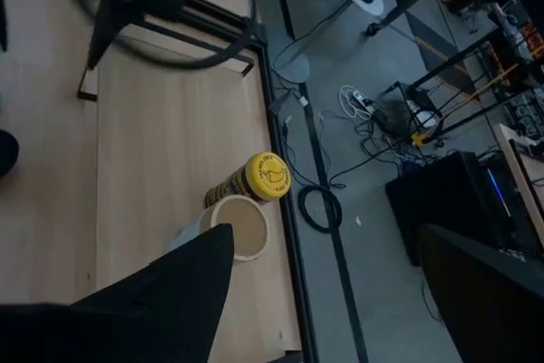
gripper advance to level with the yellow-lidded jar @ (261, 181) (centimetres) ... 21
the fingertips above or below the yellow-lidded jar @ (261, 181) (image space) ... below
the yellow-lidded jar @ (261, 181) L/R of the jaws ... left
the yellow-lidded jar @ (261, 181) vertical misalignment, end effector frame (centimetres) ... 6 down
